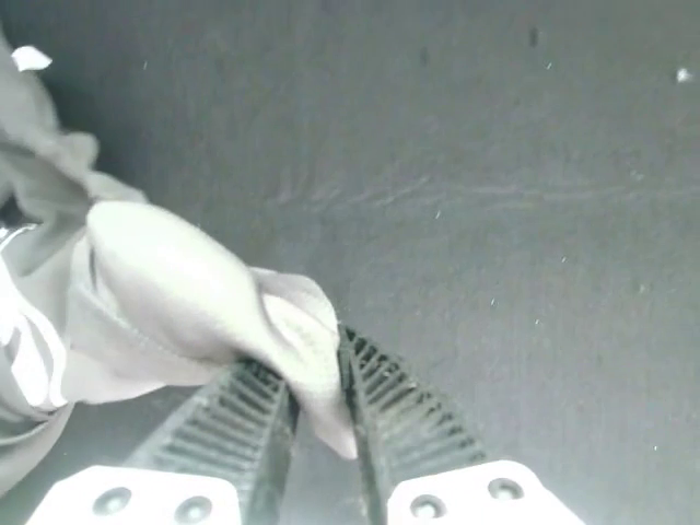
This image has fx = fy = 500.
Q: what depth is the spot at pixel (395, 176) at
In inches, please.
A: 11.6 inches
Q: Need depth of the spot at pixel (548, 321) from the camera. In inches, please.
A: 12.2 inches
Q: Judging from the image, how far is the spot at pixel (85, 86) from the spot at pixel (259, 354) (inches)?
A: 9.4 inches
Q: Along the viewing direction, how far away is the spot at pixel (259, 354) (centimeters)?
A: 10.8 centimeters
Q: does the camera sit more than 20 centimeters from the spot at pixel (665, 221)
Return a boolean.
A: True
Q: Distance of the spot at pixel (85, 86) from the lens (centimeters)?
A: 27.5 centimeters
